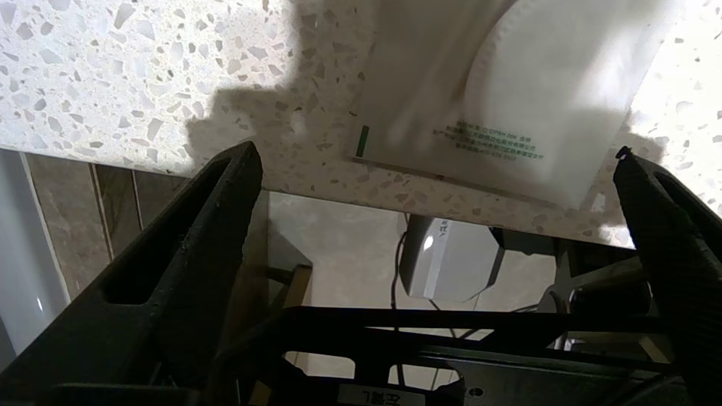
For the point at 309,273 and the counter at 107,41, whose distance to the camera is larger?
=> point at 309,273
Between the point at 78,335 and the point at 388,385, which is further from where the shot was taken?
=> point at 388,385
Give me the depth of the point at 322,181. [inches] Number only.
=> 5.9
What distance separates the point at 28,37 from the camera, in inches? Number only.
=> 5.3
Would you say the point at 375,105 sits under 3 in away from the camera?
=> no
